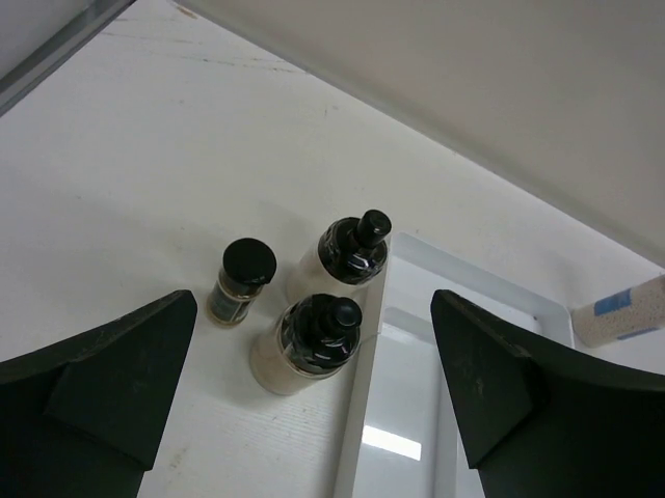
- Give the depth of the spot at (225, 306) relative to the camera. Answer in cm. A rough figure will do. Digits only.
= 34
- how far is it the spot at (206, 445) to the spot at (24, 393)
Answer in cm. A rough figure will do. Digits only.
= 30
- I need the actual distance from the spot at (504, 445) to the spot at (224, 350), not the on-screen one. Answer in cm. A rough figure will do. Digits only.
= 31
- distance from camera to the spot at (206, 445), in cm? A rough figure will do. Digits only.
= 33
